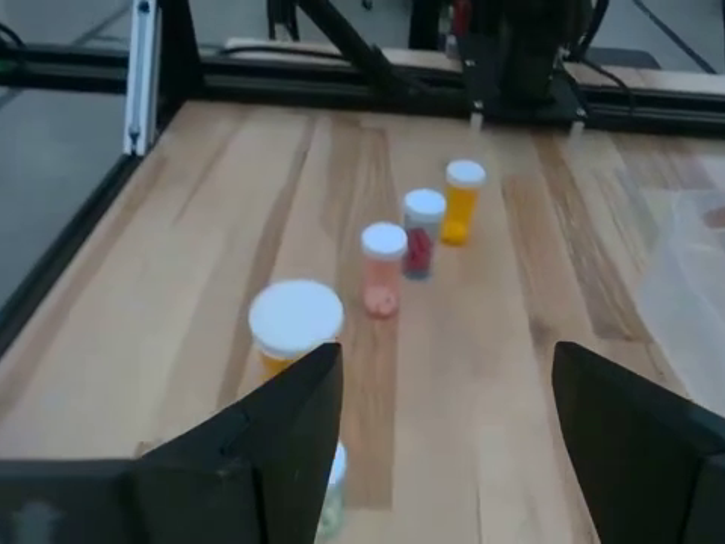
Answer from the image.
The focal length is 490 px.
**Question:** Compute the depth of the spot at pixel (269, 204) in camera coordinates.
(1) 16.0 inches (2) 6.4 inches (3) 10.1 inches
**Answer:** 1

**Question:** Distance of the spot at pixel (355, 86) from the lens?
(1) 20.7 inches (2) 30.0 inches
**Answer:** 1

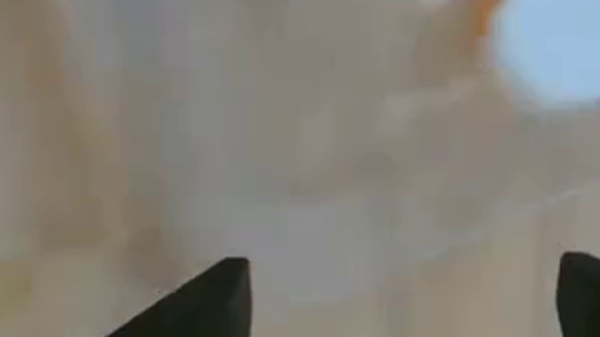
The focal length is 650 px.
**Question:** Compute the depth of the spot at pixel (358, 159) in camera coordinates.
(1) 11.3 inches (2) 21.5 inches (3) 41.0 inches
**Answer:** 1

**Question:** Distance of the spot at pixel (300, 203) from the lens?
(1) 16.7 inches (2) 11.6 inches
**Answer:** 2

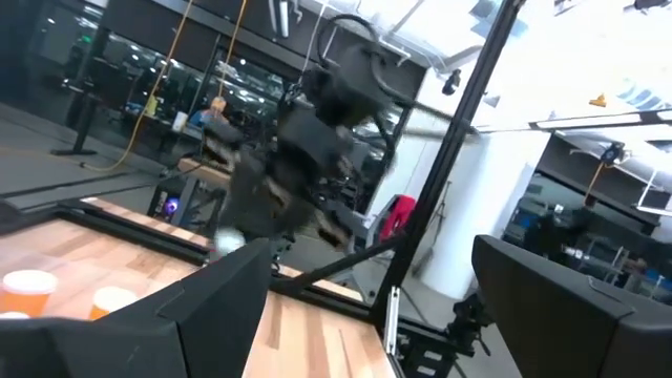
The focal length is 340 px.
**Question:** Compute the depth of the spot at pixel (489, 194) in camera coordinates.
(1) 172.5 inches (2) 295.9 inches (3) 507.3 inches
**Answer:** 1

**Question:** Distance of the spot at pixel (182, 21) from the lens?
(1) 106.1 inches (2) 160.2 inches
**Answer:** 2

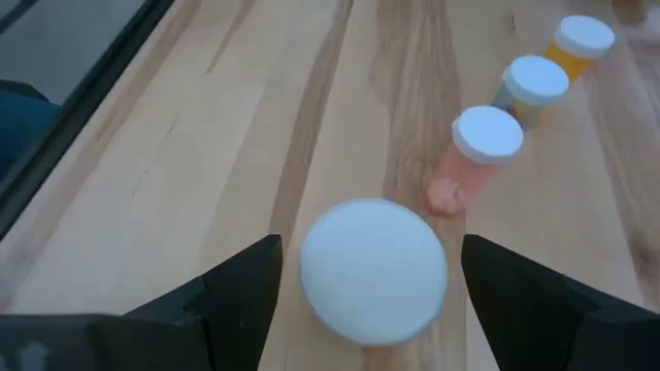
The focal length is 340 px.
**Question:** Compute the depth of the spot at pixel (116, 271) in camera coordinates.
(1) 9.9 inches (2) 4.0 inches (3) 6.3 inches (4) 15.6 inches
**Answer:** 3

**Question:** Distance of the spot at pixel (547, 173) from the lens?
(1) 7.8 inches (2) 13.4 inches
**Answer:** 1

